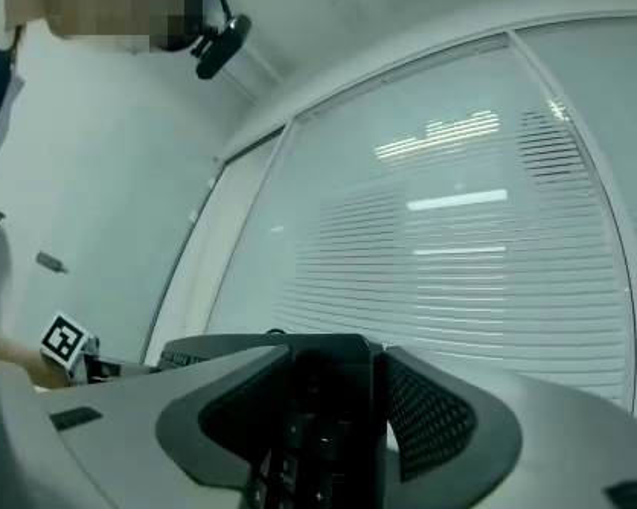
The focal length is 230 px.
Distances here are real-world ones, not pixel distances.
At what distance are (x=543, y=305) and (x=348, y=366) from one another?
0.405 m

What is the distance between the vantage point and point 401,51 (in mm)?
839

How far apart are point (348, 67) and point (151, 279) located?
1.896 metres

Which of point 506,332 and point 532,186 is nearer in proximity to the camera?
point 506,332

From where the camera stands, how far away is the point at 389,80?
2.845 feet

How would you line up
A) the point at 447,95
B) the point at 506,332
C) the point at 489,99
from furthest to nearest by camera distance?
1. the point at 447,95
2. the point at 489,99
3. the point at 506,332

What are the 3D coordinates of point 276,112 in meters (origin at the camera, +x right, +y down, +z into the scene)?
(-0.325, -1.027, 1.496)

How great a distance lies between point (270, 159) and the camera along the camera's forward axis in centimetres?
117.4

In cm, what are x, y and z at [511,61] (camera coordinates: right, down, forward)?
(65.9, -66.4, 47.6)

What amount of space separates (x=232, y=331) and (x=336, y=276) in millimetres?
440

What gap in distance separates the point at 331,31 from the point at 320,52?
0.731ft

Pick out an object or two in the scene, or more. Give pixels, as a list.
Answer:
- keyboard [323, 464]

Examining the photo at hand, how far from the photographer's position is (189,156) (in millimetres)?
1667

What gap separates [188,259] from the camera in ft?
5.084

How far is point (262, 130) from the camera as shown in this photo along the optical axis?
1467mm

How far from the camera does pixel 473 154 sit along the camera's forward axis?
478 mm

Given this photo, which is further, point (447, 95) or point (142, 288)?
point (142, 288)

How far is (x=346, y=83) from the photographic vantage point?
1016 mm
